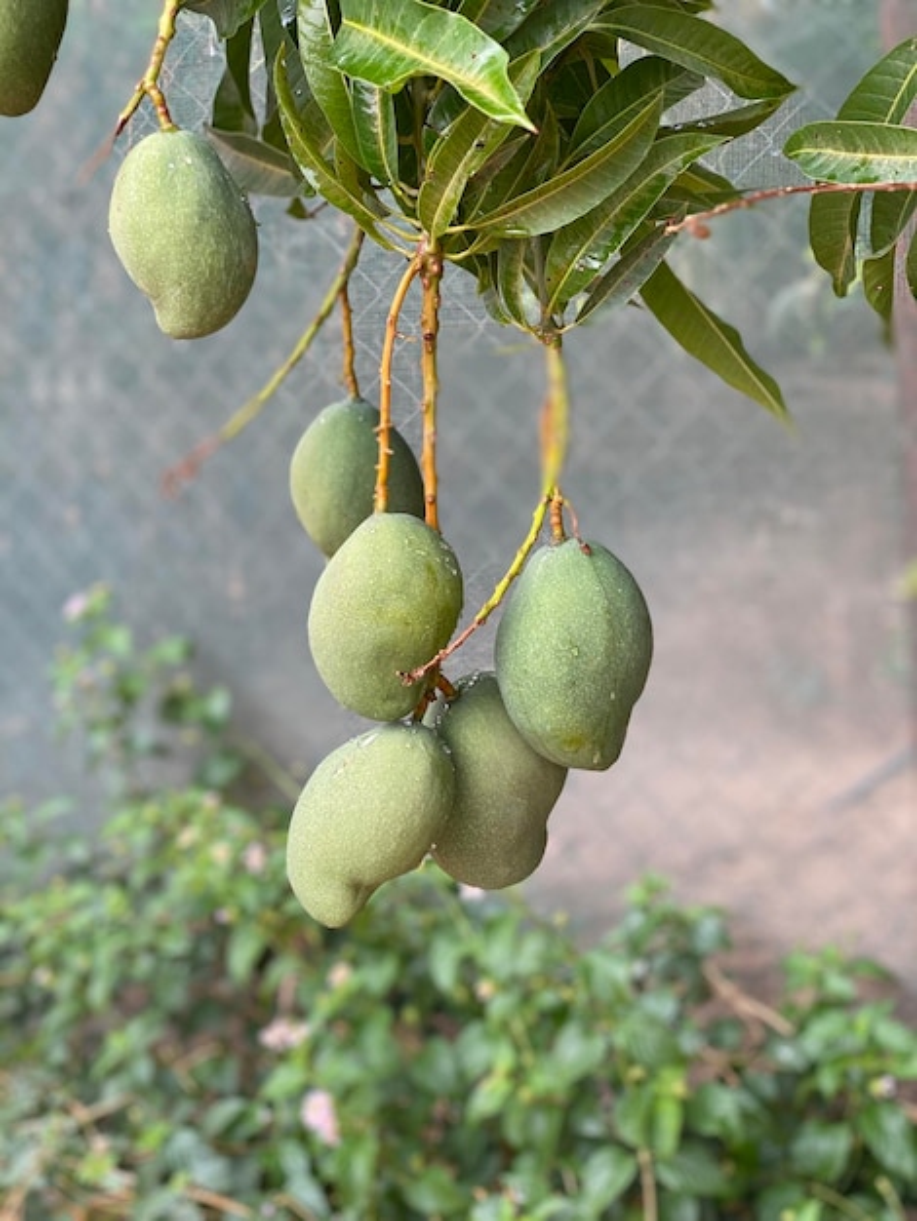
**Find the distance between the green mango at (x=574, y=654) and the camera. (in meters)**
1.032

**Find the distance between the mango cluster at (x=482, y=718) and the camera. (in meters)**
1.074

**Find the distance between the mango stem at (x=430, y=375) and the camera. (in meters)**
1.038

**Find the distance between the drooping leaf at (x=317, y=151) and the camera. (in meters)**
1.065

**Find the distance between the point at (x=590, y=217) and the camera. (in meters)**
1.050

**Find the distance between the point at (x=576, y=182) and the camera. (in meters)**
1.034

